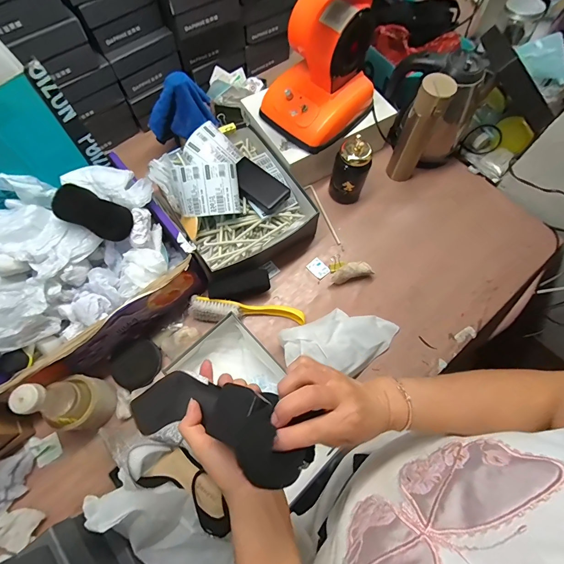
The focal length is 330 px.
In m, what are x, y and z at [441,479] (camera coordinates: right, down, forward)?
(0.129, 0.161, 0.267)

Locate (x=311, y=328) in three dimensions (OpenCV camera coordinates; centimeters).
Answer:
(5.6, 8.8, 61.7)

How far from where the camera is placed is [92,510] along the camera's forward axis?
0.446m

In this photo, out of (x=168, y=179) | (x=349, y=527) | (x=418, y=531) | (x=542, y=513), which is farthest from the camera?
(x=168, y=179)

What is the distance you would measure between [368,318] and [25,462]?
68.0 cm

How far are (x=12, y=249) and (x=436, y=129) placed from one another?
903mm

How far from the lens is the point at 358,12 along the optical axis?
55.8cm

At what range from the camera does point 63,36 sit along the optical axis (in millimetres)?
619

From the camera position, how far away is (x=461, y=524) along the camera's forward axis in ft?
0.753

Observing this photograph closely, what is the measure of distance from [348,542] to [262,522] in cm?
7.8

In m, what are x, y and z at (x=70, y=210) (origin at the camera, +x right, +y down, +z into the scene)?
(-0.348, -0.117, 0.539)

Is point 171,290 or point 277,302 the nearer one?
point 171,290

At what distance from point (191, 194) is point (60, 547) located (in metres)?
0.573

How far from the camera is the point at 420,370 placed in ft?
2.145

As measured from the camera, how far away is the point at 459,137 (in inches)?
31.43

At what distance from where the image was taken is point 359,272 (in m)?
0.694

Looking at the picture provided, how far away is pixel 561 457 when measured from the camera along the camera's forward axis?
0.746ft

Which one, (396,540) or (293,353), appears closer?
(396,540)

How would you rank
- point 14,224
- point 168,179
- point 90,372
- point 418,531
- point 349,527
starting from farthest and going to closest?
point 168,179
point 90,372
point 14,224
point 349,527
point 418,531

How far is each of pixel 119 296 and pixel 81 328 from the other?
8.0cm

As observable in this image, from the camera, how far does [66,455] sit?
1.968 feet

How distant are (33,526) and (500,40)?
4.372 ft

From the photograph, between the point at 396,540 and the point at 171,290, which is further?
the point at 171,290
